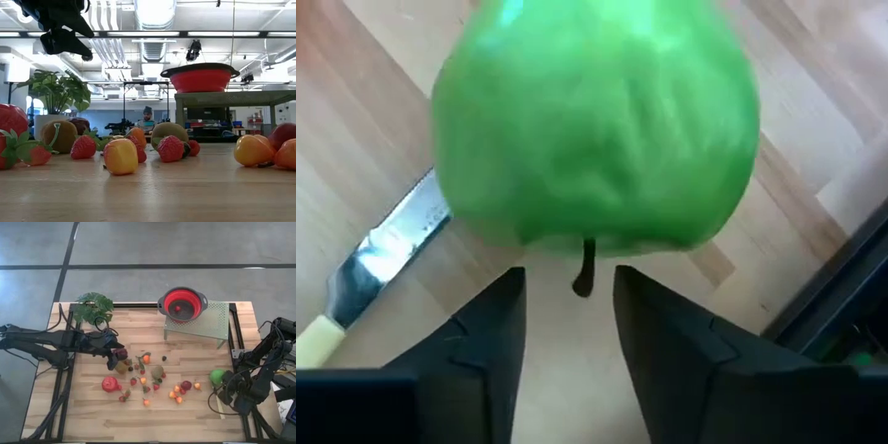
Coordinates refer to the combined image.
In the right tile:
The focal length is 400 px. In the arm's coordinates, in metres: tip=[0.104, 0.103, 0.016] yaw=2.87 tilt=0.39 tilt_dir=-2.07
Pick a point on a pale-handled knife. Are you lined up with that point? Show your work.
Pale-handled knife: pixel (365, 290)
Spot straight below the gripper: (562, 276)
Gap right in the picture: about -0.064 m
Gap up in the picture: about -0.003 m
Picture right, in the arm's axes = (cos(yaw), sin(yaw)) = (cos(2.87), sin(2.87)) = (-0.963, 0.268)
Picture up, in the arm's axes = (-sin(yaw), cos(yaw)) = (-0.268, -0.963)
Move = gap right * picture right + gap up * picture up = -0.064 * (-0.963, 0.268) + (-0.003) * (-0.268, -0.963) = (0.062, -0.014) m
Target = tip + move = (0.104, 0.103) + (0.062, -0.014) = (0.166, 0.089) m
Distance to move = sqrt(0.062^2 + (-0.014)^2) = 0.064 m
Lined up (within 0.02 m)? 0.064 >= 0.02, so no
